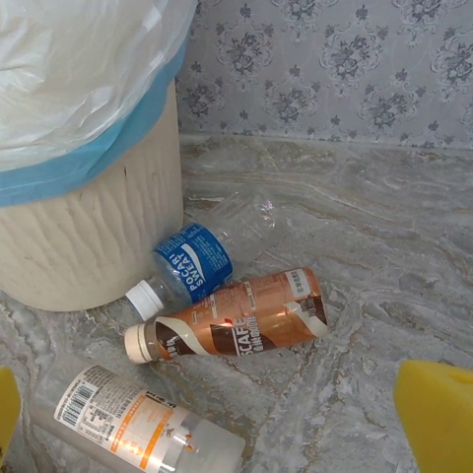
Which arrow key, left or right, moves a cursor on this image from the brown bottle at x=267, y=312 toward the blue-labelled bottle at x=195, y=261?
left
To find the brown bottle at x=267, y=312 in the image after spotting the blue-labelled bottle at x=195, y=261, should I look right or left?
right
